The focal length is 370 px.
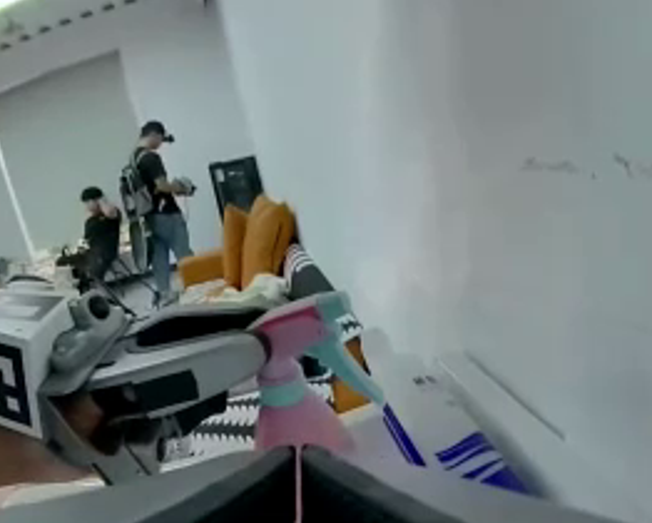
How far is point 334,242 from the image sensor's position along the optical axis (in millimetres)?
923

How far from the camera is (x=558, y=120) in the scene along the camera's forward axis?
0.193 meters

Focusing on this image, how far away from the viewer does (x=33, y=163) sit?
324.3 cm

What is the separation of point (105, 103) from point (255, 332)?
4067 millimetres

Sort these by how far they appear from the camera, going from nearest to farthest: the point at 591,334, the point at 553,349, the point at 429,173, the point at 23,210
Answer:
the point at 591,334 < the point at 553,349 < the point at 429,173 < the point at 23,210

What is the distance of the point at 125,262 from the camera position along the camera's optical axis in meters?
3.562

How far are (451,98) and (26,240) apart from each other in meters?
4.609

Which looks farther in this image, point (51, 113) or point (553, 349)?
point (51, 113)

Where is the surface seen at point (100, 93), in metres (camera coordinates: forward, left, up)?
(3.211, 2.232, 1.691)

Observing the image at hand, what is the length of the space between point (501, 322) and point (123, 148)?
3.990 meters

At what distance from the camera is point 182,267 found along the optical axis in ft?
6.945

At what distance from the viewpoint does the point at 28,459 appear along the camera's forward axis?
192 mm

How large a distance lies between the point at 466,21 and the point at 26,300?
36.3cm

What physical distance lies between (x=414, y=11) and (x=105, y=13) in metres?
4.097

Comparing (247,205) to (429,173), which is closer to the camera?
(429,173)

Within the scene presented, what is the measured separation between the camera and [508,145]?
24.3 centimetres

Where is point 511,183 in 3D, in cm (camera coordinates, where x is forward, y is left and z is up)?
(25.3, -13.3, 5.6)

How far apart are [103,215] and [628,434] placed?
397.5 cm

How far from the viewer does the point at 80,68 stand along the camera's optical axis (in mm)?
3093

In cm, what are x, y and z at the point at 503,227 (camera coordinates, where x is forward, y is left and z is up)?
(27.7, -13.7, 2.6)

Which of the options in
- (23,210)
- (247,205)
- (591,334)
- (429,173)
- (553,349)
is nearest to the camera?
(591,334)

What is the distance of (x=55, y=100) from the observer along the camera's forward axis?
312.2 centimetres

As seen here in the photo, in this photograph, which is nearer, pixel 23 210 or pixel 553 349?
pixel 553 349
